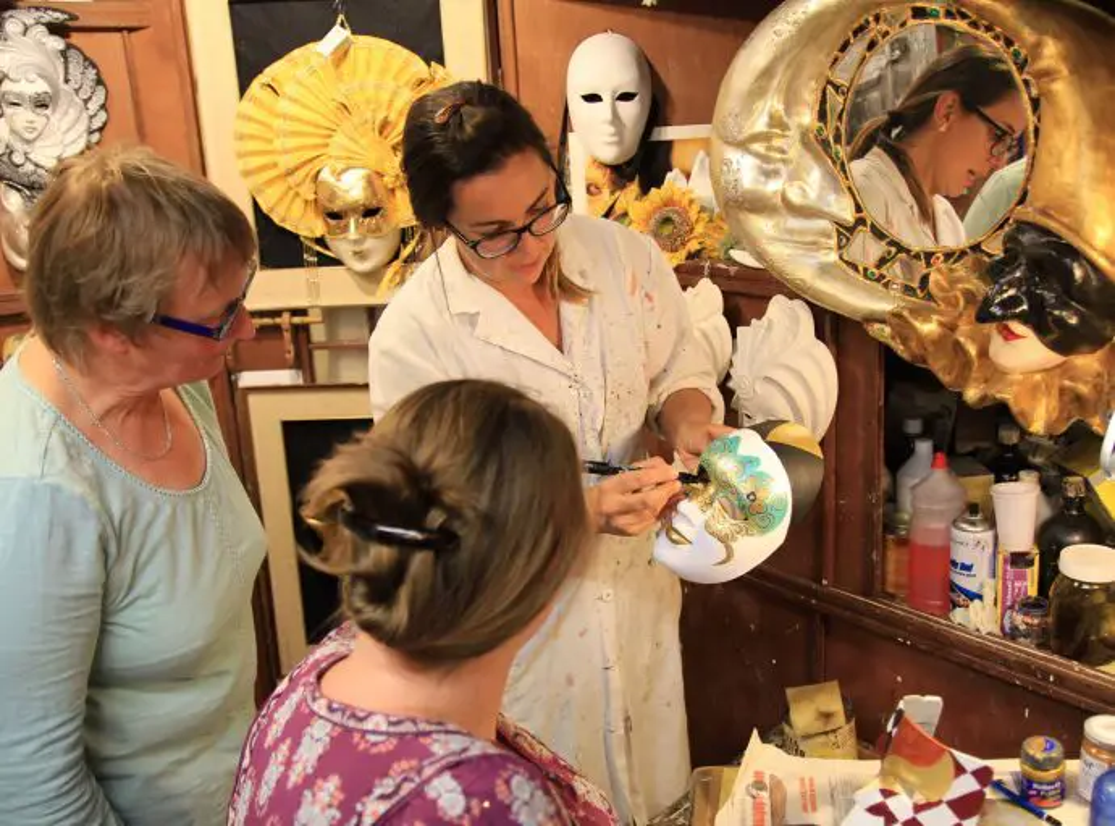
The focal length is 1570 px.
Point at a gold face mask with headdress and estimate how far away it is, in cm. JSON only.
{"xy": [335, 146], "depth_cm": 283.5}
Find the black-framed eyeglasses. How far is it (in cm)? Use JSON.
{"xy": [516, 235], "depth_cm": 190.1}
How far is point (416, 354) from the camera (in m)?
2.01
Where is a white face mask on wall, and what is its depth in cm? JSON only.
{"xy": [608, 96], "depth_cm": 248.3}
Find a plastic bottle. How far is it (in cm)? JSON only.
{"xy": [933, 537], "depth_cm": 216.3}
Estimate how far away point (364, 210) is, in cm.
284.5
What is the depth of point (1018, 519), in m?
2.06
